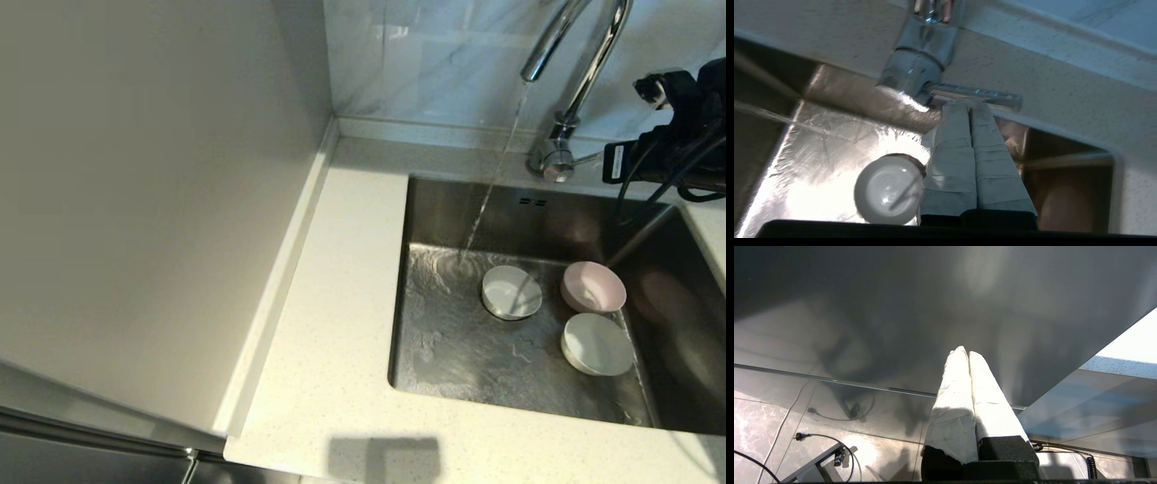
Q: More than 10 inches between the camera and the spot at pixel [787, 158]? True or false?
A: True
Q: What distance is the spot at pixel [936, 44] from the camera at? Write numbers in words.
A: Seven inches
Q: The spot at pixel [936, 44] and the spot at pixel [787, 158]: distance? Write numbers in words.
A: Sixteen inches
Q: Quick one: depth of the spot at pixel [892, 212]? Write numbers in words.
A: Sixteen inches
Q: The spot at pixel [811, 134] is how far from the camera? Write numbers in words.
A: Seventeen inches
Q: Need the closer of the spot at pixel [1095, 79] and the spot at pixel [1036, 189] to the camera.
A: The spot at pixel [1095, 79]
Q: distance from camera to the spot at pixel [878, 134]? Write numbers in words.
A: Seventeen inches
